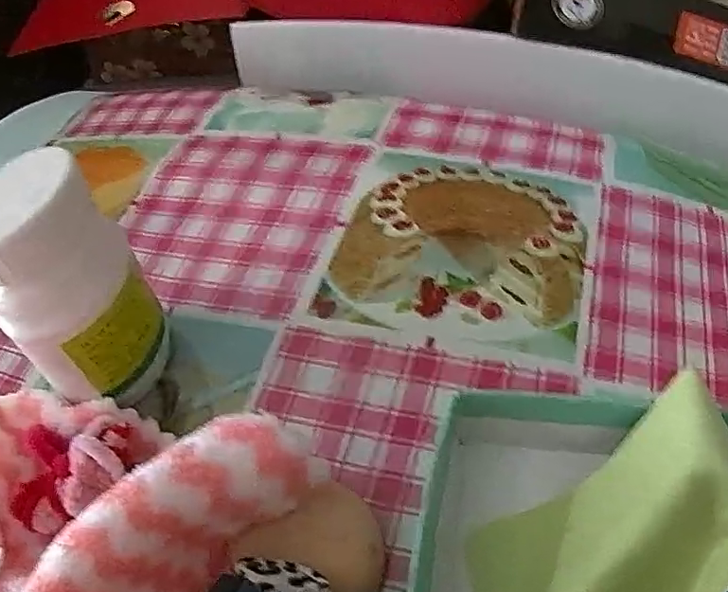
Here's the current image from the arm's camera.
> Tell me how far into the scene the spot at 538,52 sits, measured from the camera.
344 millimeters
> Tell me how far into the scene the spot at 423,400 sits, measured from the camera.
215 millimeters
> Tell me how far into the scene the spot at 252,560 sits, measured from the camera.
154 millimeters
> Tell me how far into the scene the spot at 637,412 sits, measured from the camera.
171 millimeters
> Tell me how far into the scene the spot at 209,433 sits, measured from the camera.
162 millimeters
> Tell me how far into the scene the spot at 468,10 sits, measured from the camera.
354 millimeters
